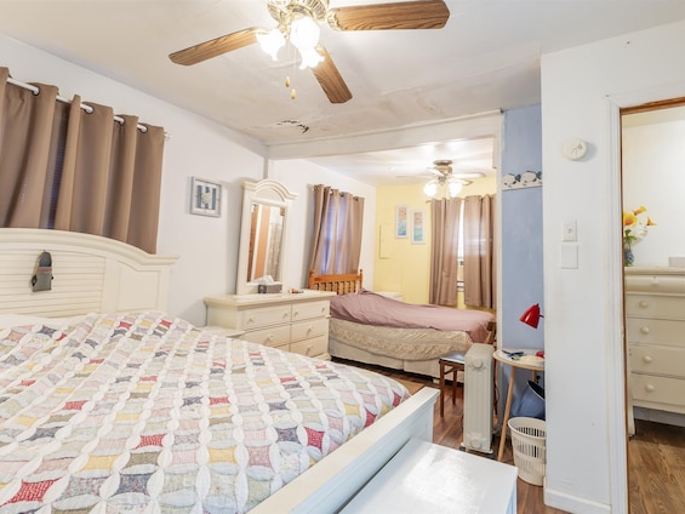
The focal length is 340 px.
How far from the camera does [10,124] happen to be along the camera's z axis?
6.61ft

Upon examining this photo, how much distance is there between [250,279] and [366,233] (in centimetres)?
270

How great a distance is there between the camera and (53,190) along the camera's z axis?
2.21 meters

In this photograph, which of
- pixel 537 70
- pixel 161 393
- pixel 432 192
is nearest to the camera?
pixel 161 393

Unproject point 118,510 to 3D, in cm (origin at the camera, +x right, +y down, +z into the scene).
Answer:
(-45, 52, 72)

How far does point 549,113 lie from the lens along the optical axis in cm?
186

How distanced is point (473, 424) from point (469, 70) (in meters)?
2.30

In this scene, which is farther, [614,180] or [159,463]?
[614,180]

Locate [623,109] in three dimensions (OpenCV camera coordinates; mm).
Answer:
(1457, -762, 1706)

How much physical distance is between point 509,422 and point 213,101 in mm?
3175

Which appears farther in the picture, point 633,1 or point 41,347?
point 41,347

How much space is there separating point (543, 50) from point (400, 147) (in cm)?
135

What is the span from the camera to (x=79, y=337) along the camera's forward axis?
1.86 m

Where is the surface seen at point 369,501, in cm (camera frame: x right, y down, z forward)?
(8, 71, 99)

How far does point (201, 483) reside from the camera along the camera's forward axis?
0.81 metres

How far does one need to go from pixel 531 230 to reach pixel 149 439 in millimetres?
2447

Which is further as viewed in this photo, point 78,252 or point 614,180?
point 78,252

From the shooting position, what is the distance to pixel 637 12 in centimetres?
152

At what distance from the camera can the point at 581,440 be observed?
5.61 feet

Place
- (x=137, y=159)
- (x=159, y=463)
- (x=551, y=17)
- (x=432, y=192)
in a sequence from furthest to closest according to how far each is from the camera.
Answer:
(x=432, y=192)
(x=137, y=159)
(x=551, y=17)
(x=159, y=463)

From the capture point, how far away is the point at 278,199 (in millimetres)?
3707

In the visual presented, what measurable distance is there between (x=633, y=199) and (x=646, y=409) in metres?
1.66

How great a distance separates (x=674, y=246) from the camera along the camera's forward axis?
8.35 feet
